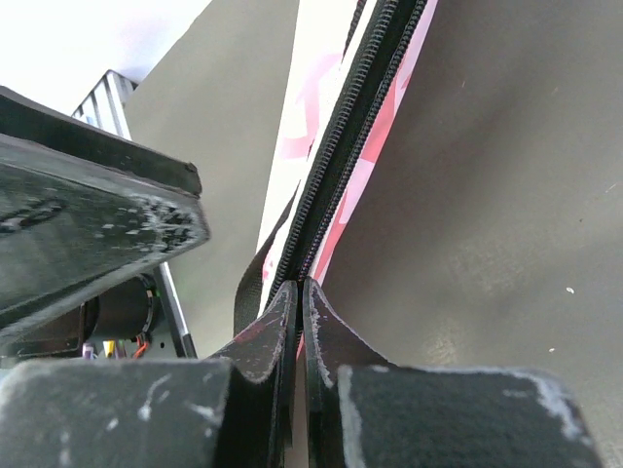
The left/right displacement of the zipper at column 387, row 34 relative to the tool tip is three centimetres to the right.
